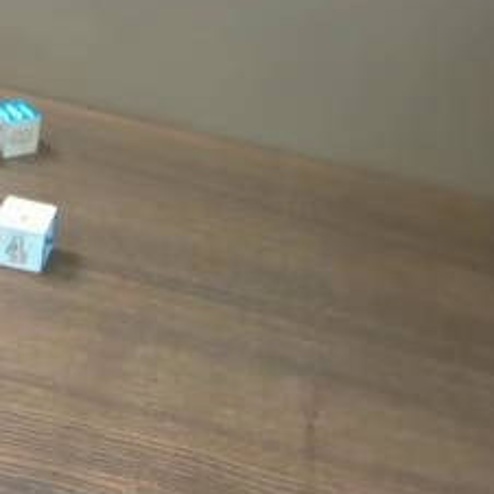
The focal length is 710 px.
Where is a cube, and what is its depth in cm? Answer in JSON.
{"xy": [25, 221], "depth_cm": 39.8}
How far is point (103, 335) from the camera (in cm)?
37.2
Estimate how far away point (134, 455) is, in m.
0.309
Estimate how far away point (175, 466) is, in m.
0.307
